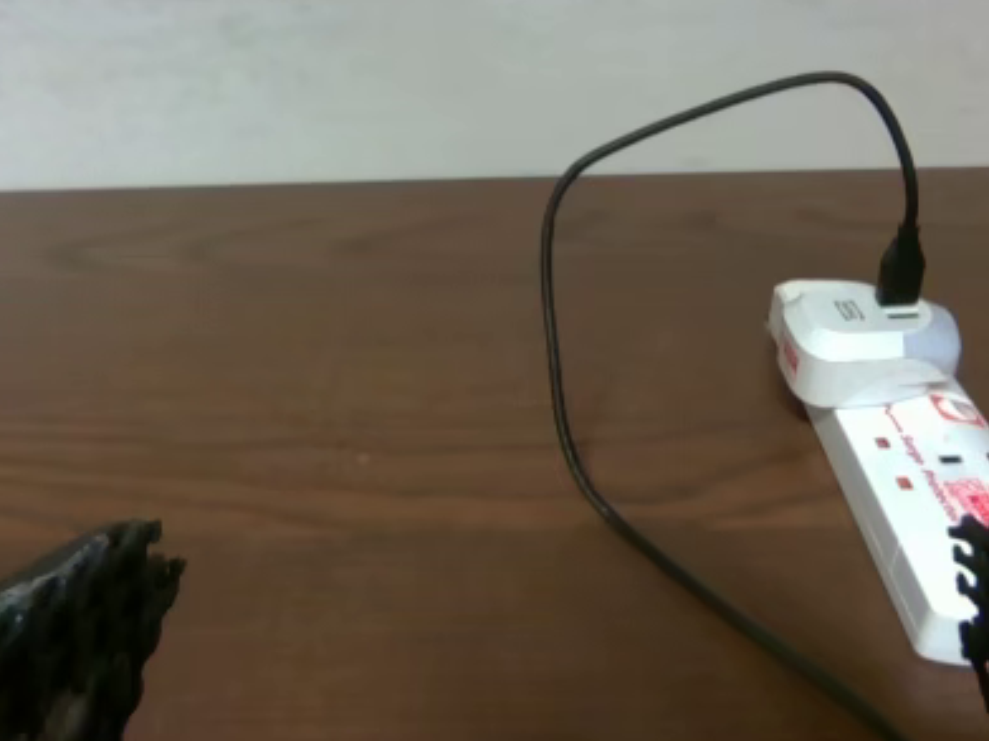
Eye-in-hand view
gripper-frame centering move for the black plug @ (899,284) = 5.7 in to the right, then 2.6 in down
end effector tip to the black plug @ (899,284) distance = 11.4 in
